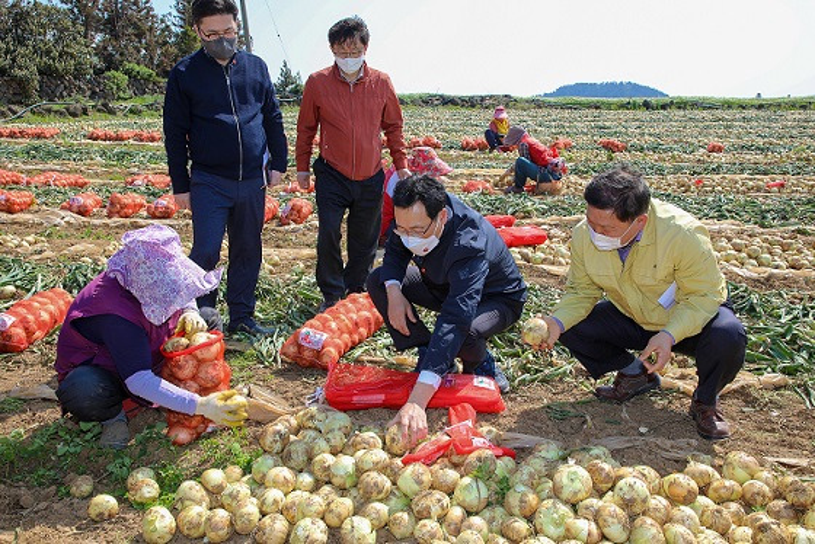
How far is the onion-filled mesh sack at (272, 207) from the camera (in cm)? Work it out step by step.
Edges: (270, 195), (268, 222)
True size ≈ 35.2 cm
Apparent size = √((270 - 268)² + (222 - 195)²) = 27 px
Focal length ≈ 680 px
Depth = focal length · true size / apparent size = 680 · 35.2 / 27 = 886.5 cm
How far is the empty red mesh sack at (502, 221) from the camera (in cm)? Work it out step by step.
Edges: (486, 219), (516, 219)
True size ≈ 35.3 cm
Apparent size = 516 - 486 = 30 px
Depth = focal length · true size / apparent size = 680 · 35.3 / 30 = 800.1 cm
